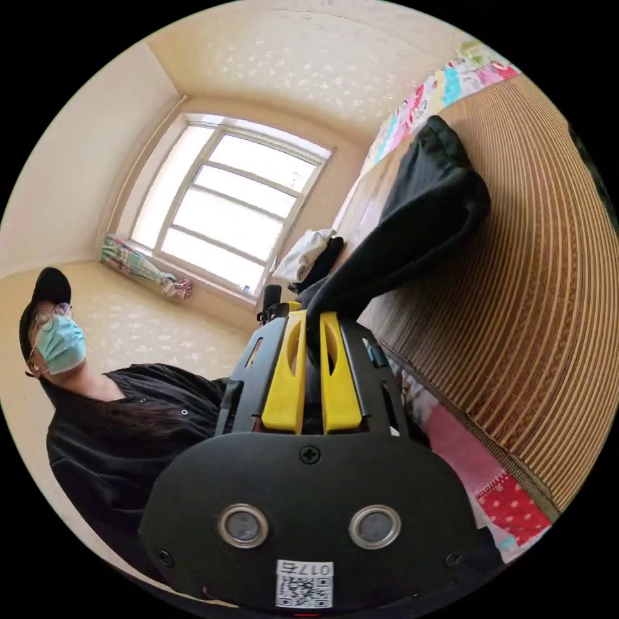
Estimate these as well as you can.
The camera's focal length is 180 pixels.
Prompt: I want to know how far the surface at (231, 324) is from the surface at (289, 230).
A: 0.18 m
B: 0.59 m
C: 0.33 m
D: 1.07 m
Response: D: 1.07 m

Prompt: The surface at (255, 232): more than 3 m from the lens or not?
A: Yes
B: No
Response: B: No

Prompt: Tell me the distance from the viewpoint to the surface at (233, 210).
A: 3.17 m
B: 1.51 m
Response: B: 1.51 m

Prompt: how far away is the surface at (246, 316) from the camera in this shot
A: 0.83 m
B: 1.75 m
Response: B: 1.75 m

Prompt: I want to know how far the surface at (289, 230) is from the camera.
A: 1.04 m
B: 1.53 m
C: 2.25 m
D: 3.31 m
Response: B: 1.53 m

